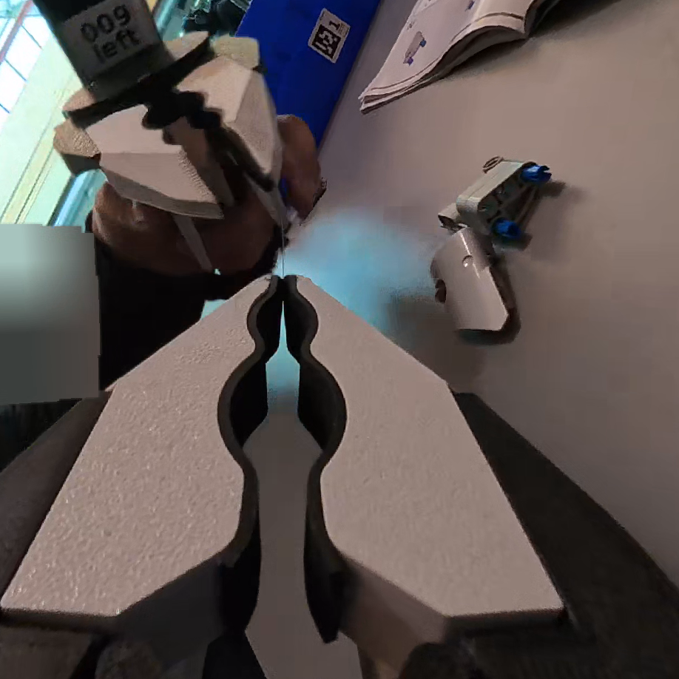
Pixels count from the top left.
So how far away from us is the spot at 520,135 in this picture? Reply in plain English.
The depth is 8.6 inches.
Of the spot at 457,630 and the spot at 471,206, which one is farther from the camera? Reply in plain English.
The farther one is the spot at 471,206.
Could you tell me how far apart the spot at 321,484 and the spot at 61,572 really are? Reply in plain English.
About 1.3 inches.
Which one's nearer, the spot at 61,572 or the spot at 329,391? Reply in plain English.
Pretty sure it's the spot at 61,572.
